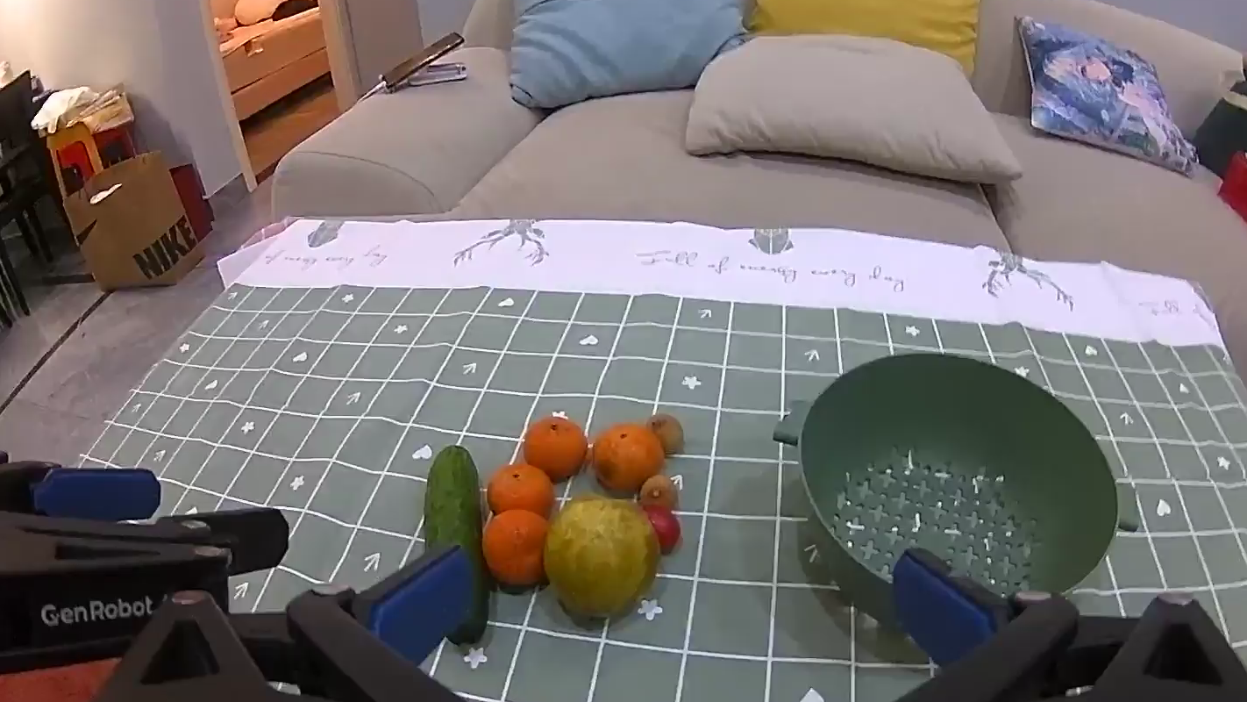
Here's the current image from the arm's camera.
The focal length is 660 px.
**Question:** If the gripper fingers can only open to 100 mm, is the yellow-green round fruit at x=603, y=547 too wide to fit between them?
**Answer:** Nope

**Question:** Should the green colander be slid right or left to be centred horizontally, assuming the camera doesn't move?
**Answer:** Left

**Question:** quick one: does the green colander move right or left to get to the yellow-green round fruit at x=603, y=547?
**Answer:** Left

